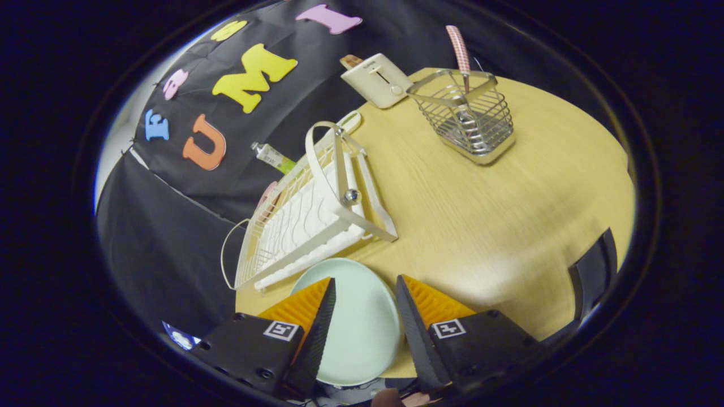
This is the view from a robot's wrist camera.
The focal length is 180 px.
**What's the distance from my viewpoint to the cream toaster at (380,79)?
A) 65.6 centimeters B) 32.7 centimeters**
B

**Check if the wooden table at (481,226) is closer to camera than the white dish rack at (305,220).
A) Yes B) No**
A

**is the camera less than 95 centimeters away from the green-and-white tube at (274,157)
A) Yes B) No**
A

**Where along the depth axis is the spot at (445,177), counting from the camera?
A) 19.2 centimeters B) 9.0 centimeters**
A

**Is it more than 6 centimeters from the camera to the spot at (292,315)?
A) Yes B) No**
A

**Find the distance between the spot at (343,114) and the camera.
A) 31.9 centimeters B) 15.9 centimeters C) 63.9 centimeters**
C

